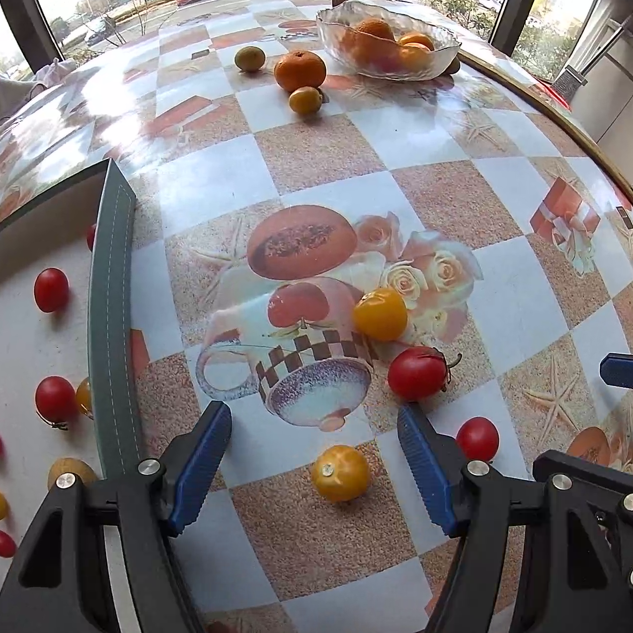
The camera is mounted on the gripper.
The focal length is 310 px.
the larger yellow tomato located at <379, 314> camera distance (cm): 12
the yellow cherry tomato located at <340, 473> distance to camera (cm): 10
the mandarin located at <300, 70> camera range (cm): 16
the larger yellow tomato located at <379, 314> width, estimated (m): 0.02
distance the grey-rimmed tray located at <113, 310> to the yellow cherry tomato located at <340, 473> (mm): 115
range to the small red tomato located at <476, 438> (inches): 4
